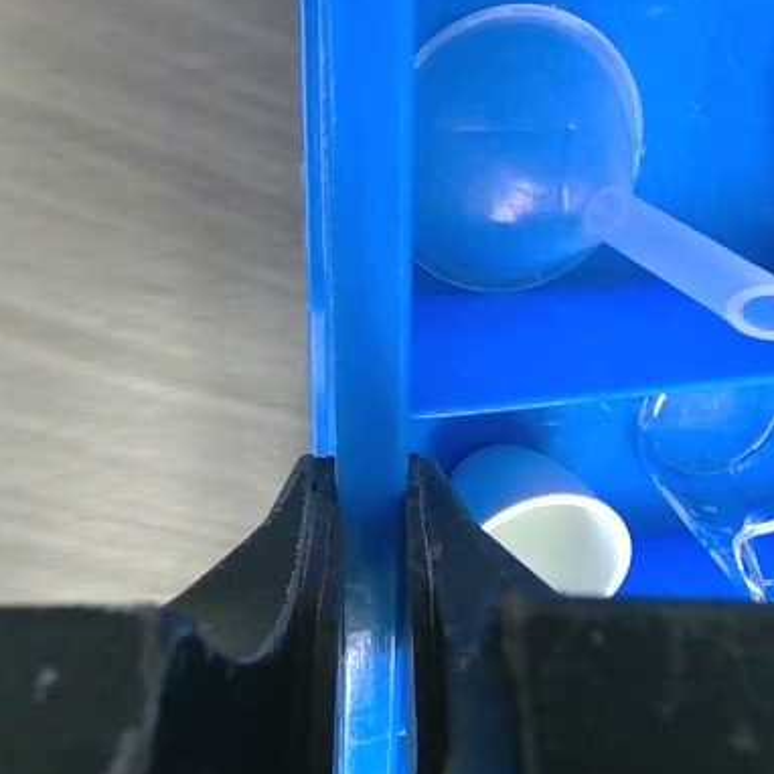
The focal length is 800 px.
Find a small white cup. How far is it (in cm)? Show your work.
Position in the image: (537, 509)
Edges: (471, 454), (620, 582)
Size in the image = √((620 − 471)² + (582 − 454)²) = 196 px
Real size ≈ 4.8 cm
Distance from the camera = focal length × real size / size in the image = 800 × 4.8 / 196 = 19.6 cm
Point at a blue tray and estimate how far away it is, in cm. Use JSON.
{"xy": [744, 3], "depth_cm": 18.0}
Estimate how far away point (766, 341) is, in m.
0.17
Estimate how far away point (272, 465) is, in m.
0.21
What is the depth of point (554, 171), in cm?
18.7
